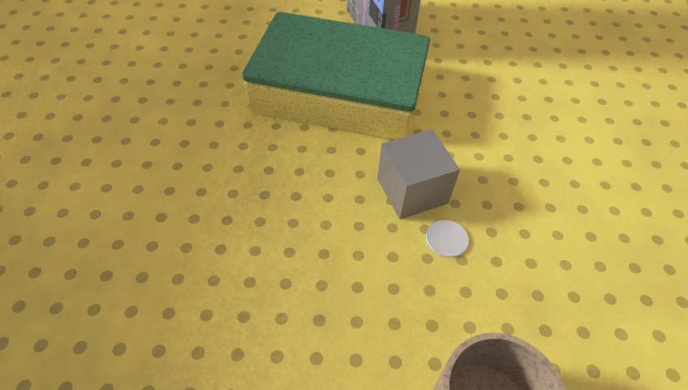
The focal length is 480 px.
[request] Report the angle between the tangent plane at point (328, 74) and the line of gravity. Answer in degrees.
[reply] 90°.
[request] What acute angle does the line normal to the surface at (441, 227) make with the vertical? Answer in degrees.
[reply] 0°.
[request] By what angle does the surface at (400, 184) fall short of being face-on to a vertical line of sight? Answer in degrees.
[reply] 89°.
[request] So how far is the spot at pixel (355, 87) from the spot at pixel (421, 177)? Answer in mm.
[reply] 76 millimetres.
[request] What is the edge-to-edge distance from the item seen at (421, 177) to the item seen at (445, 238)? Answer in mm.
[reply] 9 millimetres.
